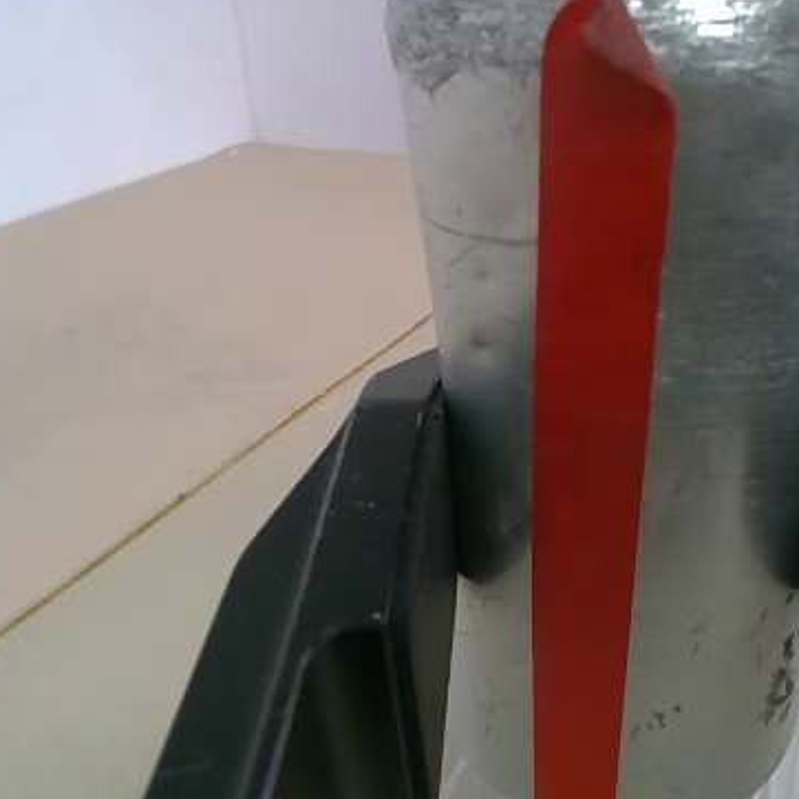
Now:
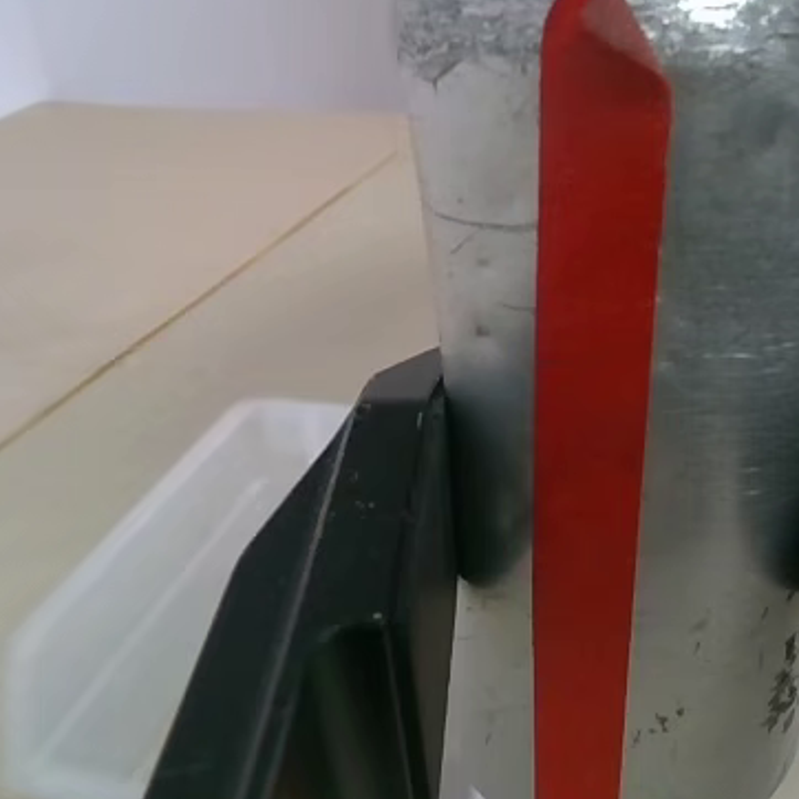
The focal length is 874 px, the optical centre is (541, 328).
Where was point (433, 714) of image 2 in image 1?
on the gripper
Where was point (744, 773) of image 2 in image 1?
on the gripper
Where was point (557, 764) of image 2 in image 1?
on the gripper
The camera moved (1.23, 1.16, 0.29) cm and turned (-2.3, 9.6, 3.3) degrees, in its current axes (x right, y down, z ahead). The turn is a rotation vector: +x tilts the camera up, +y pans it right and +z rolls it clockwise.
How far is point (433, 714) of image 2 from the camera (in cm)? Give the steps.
In image 1: it moves with the camera, so can't triangulate
Estimated depth ≈ 7.3 cm
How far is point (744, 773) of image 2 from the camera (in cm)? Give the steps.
In image 1: it moves with the camera, so can't triangulate
Estimated depth ≈ 9.3 cm
